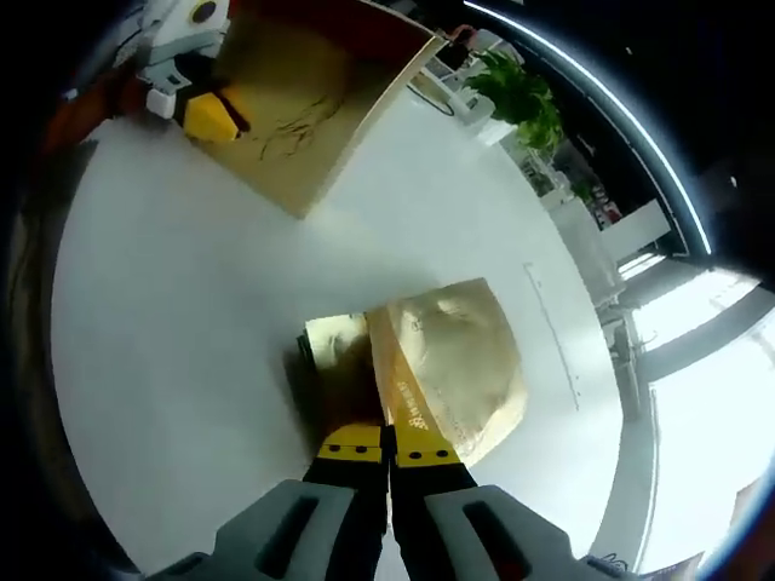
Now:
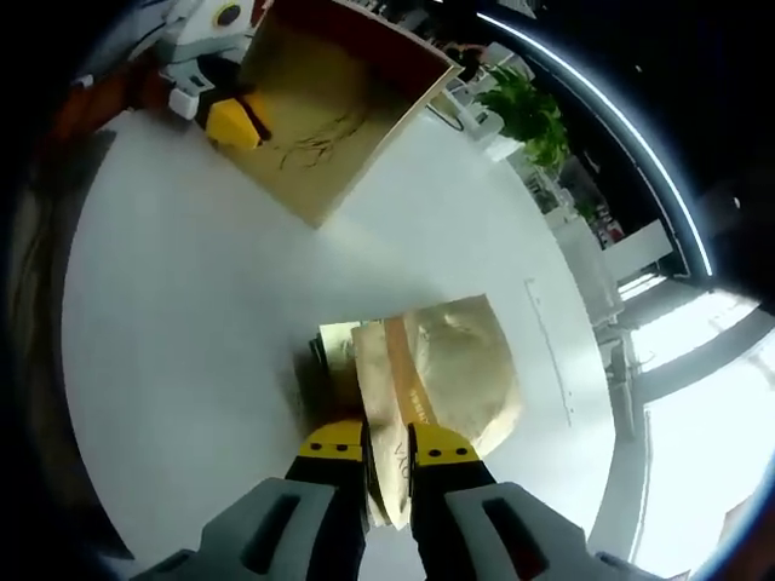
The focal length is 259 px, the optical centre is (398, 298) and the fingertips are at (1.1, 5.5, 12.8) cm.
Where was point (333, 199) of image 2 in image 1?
[317, 188]
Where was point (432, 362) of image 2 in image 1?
[426, 352]
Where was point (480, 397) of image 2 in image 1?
[480, 387]
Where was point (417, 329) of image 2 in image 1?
[406, 318]
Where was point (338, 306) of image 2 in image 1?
[327, 298]
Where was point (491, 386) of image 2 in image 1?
[492, 375]
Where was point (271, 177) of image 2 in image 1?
[252, 169]
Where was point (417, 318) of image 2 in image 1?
[406, 307]
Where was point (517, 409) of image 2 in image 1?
[524, 397]
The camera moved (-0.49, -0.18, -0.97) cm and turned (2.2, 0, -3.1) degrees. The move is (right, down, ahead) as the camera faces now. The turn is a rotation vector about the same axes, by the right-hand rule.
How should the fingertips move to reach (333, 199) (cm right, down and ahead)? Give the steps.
Same point in image 1: (317, 188)
Lens distortion: too large to triangulate
Depth by eye ≈ 16.3 cm
Right of the camera ≈ -4.4 cm
Down from the camera ≈ -6.7 cm
Offset = (right, down, depth) − fingertips = (-4.4, -6.7, 16.3) − (1.1, 5.5, 12.8) = (-5.5, -12.2, 3.5) cm
Between the fingers? no
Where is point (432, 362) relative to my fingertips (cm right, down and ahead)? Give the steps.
Same point in image 1: (426, 352)
Lens distortion: small
Corrected for the turn = (426, 352) rotated by (-2.2, 0, 3.1) degrees = (423, 364)
Disparity in x = 423 − 432 = -9 px, too small to triangulate
Depth by eye ≈ 16.1 cm
Right of the camera = (x − centre x) × depth ÷ focal length = (432 − 398) × 16.1 ÷ 259 = 2.1 cm
Down from the camera = (y − centre y) × depth ÷ focal length = (362 − 298) × 16.1 ÷ 259 = 4.0 cm
Offset = (right, down, depth) − fingertips = (2.1, 4.0, 16.1) − (1.1, 5.5, 12.8) = (1.0, -1.5, 3.3) cm
Between the fingers? no
